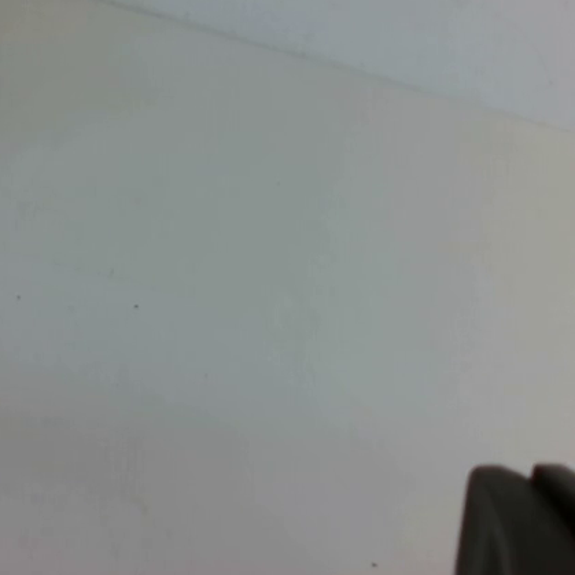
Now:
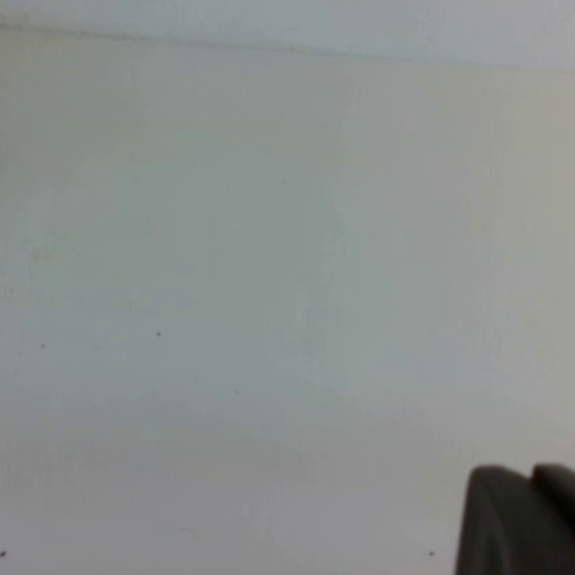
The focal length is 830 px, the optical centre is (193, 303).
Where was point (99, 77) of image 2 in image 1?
[111, 45]
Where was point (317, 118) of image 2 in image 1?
[320, 128]
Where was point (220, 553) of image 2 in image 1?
[166, 531]
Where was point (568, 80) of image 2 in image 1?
[562, 138]
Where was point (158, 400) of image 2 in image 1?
[126, 370]
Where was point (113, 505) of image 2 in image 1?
[66, 466]
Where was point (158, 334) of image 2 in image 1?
[135, 306]
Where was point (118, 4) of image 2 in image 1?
out of view
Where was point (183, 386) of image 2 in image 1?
[152, 361]
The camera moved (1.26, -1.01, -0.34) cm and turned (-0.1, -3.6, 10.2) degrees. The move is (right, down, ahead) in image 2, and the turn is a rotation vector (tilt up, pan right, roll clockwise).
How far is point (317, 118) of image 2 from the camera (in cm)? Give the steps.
Match in image 1: (320, 128)
Lens distortion: small
Without the rotation = (320, 128) rotated by (0.1, 3.6, -10.2) degrees = (340, 100)
Parallax in x = 340 - 317 = 23 px
Pixels from centre = 340 - 193 = 147 px
Depth = (focal length * move right - pixels from centre * move ahead) / parallax = (830 * 1.26 - 147 * (-0.34)) / 23 = (1045.8 - (-49.98)) / 23 = 1095.78 / 23 = 47.6 cm
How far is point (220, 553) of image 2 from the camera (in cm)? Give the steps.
Match in image 1: (166, 531)
Lens distortion: small
Without the rotation = (166, 531) rotated by (0.1, 3.6, -10.2) degrees = (259, 526)
Parallax in x = 259 - 220 = 39 px
Pixels from centre = 259 - 193 = 66 px
Depth = (focal length * move right - pixels from centre * move ahead) / parallax = (830 * 1.26 - 66 * (-0.34)) / 39 = (1045.8 - (-22.44)) / 39 = 1068.24 / 39 = 27.4 cm
